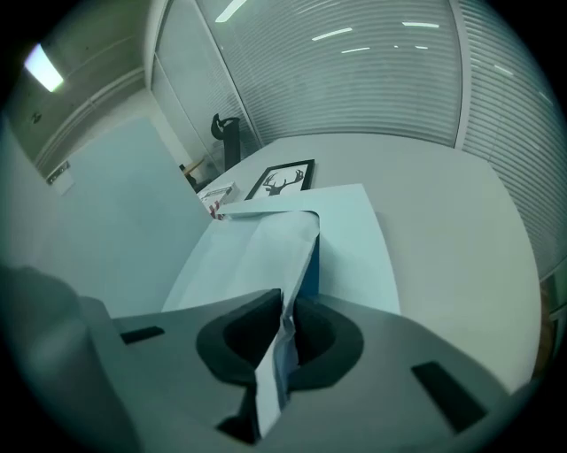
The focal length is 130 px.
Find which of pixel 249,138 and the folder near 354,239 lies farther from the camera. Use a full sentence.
Between pixel 249,138 and the folder near 354,239, the greater distance from the camera belongs to pixel 249,138.
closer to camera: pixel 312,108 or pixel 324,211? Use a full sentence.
Looking at pixel 312,108 and pixel 324,211, what sits nearer the lens is pixel 324,211.
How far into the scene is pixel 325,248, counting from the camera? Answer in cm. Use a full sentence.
Pixel 325,248 has a depth from the camera of 12.2 cm.
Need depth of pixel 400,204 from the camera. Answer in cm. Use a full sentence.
Pixel 400,204 has a depth from the camera of 18.1 cm.
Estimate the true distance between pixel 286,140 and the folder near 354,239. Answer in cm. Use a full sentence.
Between pixel 286,140 and the folder near 354,239, the distance is 70.4 cm.
